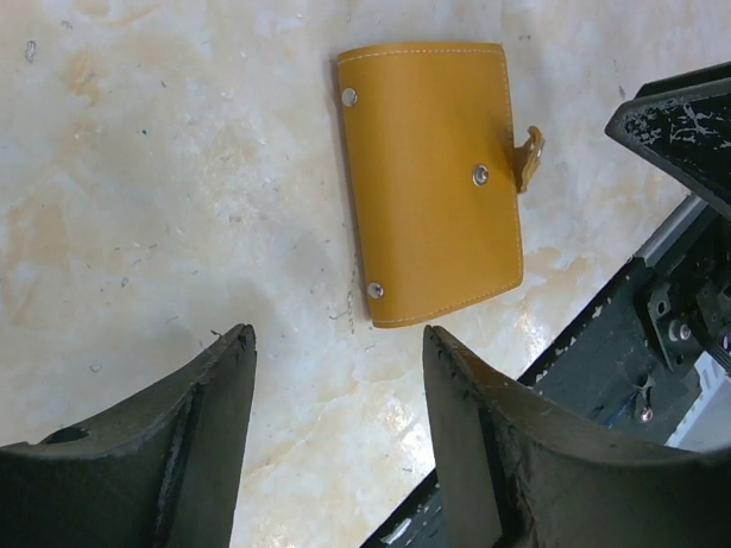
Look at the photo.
As for the surface at x=398, y=112 and the surface at x=687, y=215, the farther away is the surface at x=687, y=215.
The photo places the surface at x=86, y=149 at a depth of fifteen centimetres.
Of the surface at x=310, y=169 and the surface at x=21, y=44, the one sitting further away is the surface at x=310, y=169.
The surface at x=310, y=169 and the surface at x=684, y=176 are thirteen centimetres apart.
The segment joining the surface at x=398, y=112 and the surface at x=687, y=215 has a length of twenty-three centimetres.
Measured point to point, the surface at x=86, y=149 and the surface at x=197, y=164 are three centimetres apart.
